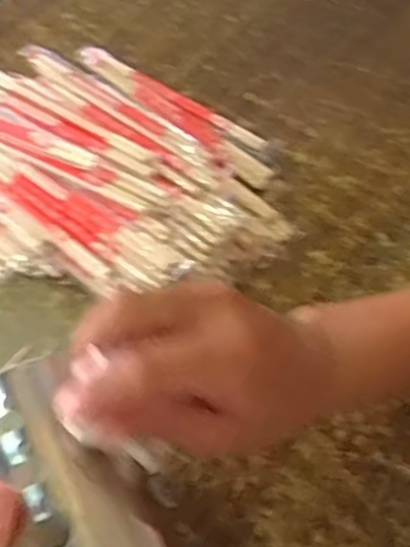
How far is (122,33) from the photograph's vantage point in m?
0.634

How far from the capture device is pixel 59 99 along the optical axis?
0.546m

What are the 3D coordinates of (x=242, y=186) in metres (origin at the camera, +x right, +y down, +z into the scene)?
(0.029, -0.067, 0.516)

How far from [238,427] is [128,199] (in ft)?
0.671

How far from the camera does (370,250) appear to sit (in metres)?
0.496

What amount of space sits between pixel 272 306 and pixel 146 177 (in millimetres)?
129

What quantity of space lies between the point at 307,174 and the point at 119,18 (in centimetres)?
26.2

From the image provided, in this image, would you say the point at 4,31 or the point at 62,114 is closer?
the point at 62,114

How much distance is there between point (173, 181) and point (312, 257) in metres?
0.116

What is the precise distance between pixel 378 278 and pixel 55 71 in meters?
0.324

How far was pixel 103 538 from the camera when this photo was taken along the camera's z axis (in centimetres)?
31.9

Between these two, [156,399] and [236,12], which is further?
[236,12]

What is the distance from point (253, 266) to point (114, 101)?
7.43 inches

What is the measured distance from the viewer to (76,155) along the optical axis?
501 millimetres

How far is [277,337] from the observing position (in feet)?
1.131

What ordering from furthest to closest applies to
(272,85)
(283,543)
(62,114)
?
(272,85), (62,114), (283,543)

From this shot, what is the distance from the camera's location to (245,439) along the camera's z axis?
34.4 cm

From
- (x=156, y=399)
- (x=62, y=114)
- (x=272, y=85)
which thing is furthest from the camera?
(x=272, y=85)

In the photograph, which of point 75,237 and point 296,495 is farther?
point 75,237

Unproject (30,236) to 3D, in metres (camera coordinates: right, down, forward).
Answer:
(-0.126, -0.028, 0.495)

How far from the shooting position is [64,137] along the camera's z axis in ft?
1.684

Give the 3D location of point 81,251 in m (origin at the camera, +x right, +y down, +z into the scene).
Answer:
(-0.087, -0.016, 0.484)

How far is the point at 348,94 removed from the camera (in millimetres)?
577
